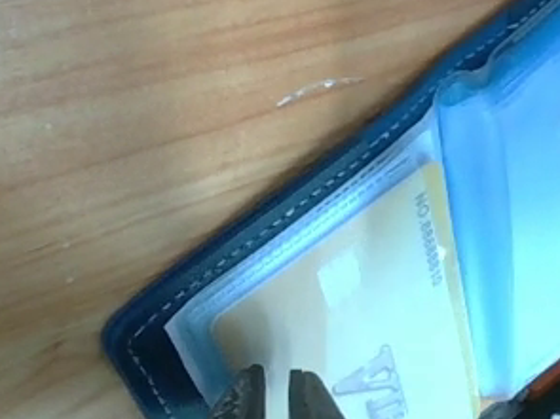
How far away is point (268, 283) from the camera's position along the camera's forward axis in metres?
0.14

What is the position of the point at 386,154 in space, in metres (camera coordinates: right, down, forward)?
(0.019, -0.010, 0.151)

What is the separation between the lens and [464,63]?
161mm

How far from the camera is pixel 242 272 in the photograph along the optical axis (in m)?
0.14

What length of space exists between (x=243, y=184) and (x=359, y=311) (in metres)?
0.04

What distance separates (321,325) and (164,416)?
0.03 m

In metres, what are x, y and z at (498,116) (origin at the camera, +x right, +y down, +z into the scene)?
(0.041, -0.017, 0.158)

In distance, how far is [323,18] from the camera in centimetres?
13.6

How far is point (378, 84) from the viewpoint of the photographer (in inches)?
5.97

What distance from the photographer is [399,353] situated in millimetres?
171

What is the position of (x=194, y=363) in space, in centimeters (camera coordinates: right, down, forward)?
(-1.4, 2.6, 13.7)

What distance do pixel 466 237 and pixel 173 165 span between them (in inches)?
2.91

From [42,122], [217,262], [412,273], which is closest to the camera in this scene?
[42,122]

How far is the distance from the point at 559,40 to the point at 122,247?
0.10 metres

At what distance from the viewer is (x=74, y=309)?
0.404ft

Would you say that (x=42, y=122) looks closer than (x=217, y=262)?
Yes

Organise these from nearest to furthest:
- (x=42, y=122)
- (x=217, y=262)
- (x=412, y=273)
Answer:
(x=42, y=122), (x=217, y=262), (x=412, y=273)

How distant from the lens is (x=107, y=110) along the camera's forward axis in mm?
115

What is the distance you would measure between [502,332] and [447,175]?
0.159 ft

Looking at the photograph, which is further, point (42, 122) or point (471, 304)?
point (471, 304)

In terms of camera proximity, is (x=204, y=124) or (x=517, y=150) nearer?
(x=204, y=124)

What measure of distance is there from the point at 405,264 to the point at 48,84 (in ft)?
0.27

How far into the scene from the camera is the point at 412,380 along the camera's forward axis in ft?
0.58
